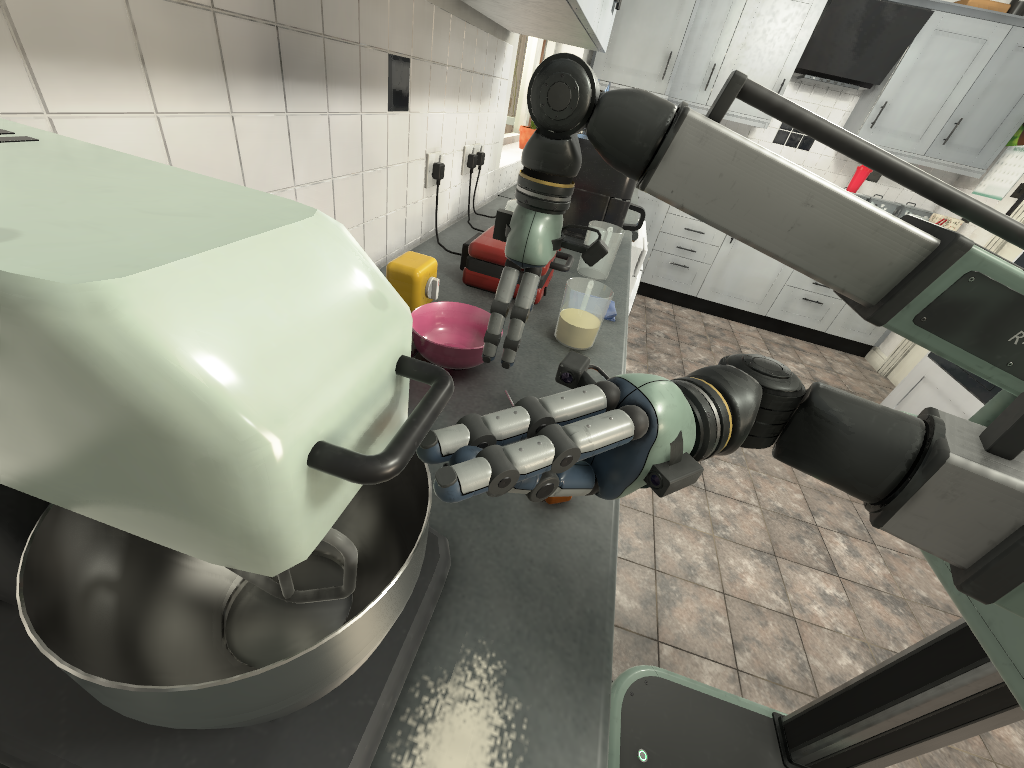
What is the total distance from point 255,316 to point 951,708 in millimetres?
1103

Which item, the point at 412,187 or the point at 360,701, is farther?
the point at 412,187

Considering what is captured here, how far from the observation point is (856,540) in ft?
5.994

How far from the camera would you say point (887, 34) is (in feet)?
8.719

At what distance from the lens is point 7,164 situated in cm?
16.8

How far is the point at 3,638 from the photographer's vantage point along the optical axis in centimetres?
29.0

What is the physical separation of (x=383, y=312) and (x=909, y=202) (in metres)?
4.648

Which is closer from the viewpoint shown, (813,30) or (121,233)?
(121,233)

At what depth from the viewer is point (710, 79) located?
3004mm

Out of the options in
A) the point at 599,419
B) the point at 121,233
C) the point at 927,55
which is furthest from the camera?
the point at 927,55

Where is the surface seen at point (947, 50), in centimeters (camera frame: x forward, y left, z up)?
(265.0, -280.8, 215.0)

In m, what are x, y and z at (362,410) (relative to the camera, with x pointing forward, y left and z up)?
(0.184, 0.067, -0.012)

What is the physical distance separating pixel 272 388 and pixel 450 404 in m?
0.501

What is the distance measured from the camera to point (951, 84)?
2.725m

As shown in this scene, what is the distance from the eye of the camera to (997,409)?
1.647 ft

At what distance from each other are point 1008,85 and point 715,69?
1808mm

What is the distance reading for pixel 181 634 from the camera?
0.283 metres

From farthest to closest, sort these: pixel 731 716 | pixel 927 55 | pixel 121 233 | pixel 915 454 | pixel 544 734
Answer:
pixel 927 55, pixel 731 716, pixel 544 734, pixel 915 454, pixel 121 233

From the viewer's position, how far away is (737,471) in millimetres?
2049

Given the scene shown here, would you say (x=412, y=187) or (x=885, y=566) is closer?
(x=412, y=187)

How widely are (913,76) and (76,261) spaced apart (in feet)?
14.266

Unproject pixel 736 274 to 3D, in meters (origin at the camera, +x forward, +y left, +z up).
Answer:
(3.423, -1.870, 0.912)

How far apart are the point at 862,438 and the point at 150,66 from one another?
2.338ft
